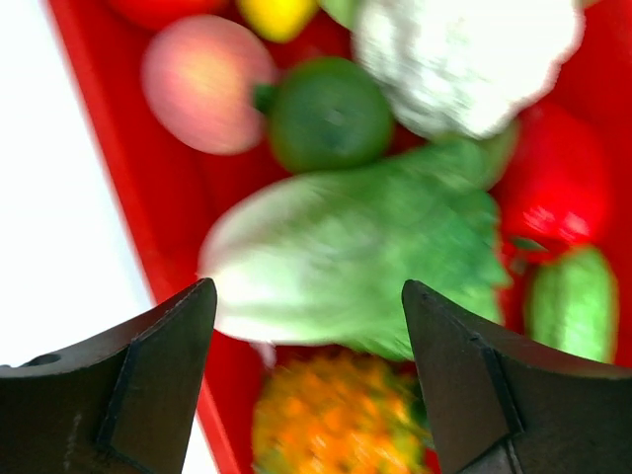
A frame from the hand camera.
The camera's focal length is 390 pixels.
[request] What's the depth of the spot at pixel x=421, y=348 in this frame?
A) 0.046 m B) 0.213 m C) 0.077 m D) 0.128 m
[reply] D
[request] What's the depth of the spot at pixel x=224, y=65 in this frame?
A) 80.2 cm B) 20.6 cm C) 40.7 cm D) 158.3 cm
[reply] B
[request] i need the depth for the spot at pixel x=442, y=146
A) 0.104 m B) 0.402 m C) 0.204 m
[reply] C
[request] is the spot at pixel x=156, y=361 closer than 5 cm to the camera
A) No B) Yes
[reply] A
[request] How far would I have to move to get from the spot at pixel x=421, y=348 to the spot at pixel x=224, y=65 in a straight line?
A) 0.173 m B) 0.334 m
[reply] A
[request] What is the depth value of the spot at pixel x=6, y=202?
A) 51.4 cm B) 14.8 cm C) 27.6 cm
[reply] C
